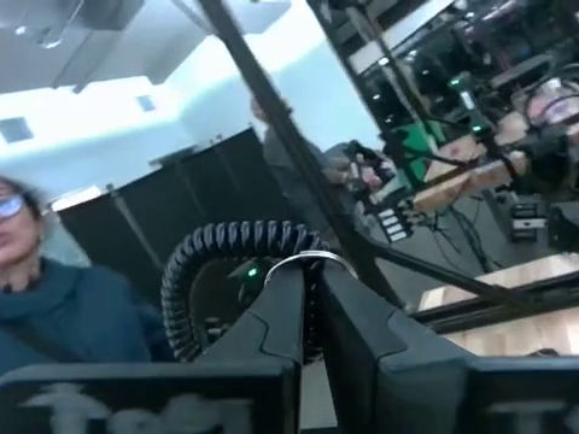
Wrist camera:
Prompt: Report the depth value at pixel (218, 124). [m] Round it.
Response: About 4.1m

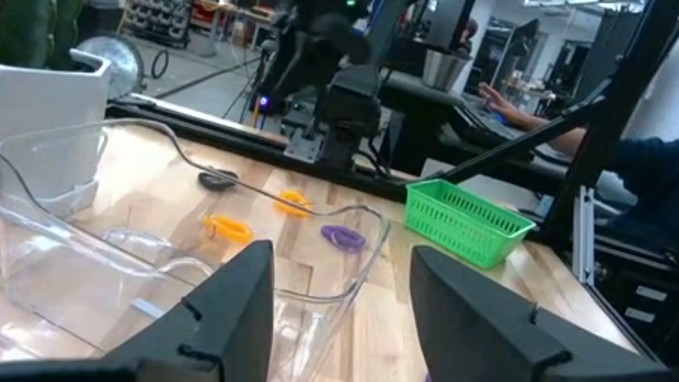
Prompt: Report the depth value at pixel (557, 171). [m] Round it.
Response: About 0.8m

